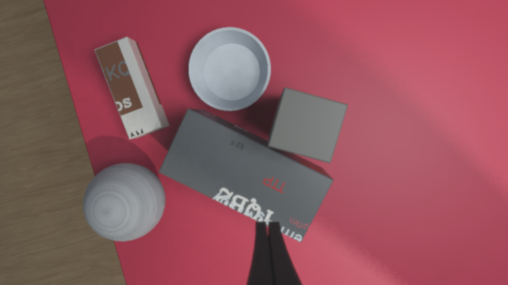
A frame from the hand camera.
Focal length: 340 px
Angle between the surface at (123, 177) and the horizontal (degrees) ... 52
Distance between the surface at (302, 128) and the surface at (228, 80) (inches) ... 4.7
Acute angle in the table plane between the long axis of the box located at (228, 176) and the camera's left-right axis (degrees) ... 26
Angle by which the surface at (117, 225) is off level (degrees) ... 22
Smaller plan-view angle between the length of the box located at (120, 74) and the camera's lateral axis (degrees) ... 70
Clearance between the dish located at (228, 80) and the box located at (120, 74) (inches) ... 1.5
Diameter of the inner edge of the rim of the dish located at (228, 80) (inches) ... 2.6
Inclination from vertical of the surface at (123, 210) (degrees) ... 68
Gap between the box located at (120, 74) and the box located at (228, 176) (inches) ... 0.9
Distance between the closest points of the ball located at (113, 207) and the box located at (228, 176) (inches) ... 0.6
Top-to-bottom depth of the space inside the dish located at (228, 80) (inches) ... 0.7
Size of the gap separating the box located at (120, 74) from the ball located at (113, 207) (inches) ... 0.8
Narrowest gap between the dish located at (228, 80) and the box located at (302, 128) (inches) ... 0.5
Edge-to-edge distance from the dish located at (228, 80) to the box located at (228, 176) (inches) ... 0.3
